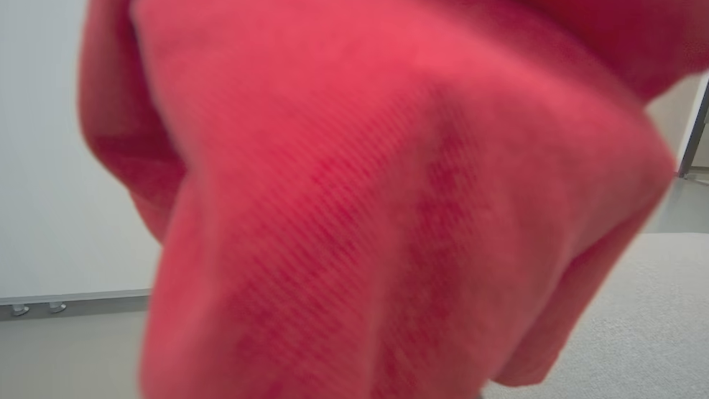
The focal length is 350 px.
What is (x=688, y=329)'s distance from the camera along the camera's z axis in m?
0.417

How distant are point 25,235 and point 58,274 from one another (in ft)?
0.396

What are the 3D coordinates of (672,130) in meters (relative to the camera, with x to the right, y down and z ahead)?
(2.992, -0.653, 3.186)

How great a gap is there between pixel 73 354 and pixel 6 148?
0.474 metres

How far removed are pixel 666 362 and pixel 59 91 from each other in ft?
3.695

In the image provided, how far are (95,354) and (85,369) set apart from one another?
40mm

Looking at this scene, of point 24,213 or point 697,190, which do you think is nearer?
point 24,213

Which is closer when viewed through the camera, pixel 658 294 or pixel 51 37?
pixel 658 294

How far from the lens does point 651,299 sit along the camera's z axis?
1.563 feet

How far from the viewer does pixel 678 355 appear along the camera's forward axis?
373mm

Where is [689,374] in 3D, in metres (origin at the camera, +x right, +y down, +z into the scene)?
(0.356, 0.186, 0.348)

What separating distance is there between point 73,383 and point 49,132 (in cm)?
53.5

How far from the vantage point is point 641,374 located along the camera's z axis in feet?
1.131

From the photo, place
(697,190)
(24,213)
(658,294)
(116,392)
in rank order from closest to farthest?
(658,294) < (116,392) < (24,213) < (697,190)

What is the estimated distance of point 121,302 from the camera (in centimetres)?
92.1

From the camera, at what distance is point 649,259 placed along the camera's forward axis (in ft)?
1.980

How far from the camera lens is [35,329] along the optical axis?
800 millimetres

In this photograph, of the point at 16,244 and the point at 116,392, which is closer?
the point at 116,392

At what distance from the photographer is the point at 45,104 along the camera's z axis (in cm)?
74.6

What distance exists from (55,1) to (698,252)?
1371mm

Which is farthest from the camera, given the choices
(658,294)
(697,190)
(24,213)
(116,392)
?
(697,190)

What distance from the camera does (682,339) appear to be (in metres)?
0.398

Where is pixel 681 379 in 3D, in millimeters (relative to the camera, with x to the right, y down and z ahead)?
(340, 187, 342)
